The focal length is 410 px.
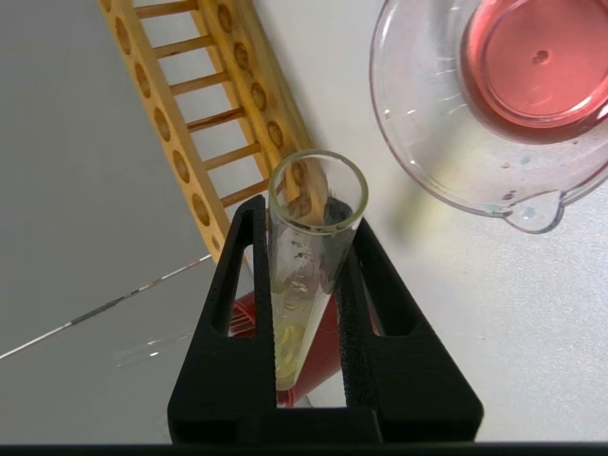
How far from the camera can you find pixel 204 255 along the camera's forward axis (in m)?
0.455

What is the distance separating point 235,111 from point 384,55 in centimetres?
13.5

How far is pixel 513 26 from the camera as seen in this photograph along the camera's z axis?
0.154 meters

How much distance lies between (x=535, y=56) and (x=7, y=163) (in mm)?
422

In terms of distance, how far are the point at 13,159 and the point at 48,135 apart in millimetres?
40

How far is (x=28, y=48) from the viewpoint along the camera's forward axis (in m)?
0.380

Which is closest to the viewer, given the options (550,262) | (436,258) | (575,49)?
(575,49)

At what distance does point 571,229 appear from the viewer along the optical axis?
17.3 centimetres

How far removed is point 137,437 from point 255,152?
0.318m

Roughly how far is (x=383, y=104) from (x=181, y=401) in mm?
188

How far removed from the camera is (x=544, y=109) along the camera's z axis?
0.520ft

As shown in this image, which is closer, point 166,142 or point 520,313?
point 520,313

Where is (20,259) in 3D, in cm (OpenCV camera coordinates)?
(-26.9, 3.0, 36.2)

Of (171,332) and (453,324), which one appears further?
(171,332)

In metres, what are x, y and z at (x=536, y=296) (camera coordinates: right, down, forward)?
(0.106, 0.031, 0.198)

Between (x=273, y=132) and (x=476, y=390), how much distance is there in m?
0.211

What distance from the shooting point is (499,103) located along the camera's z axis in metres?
0.170

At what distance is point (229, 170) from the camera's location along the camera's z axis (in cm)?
41.4

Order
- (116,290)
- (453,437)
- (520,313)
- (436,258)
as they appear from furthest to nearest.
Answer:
(116,290), (436,258), (520,313), (453,437)

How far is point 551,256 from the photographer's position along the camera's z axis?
18.4 cm

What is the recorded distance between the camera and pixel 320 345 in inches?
10.57

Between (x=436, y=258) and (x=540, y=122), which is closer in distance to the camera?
(x=540, y=122)

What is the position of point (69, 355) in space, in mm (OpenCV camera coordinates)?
(-228, 125, 377)
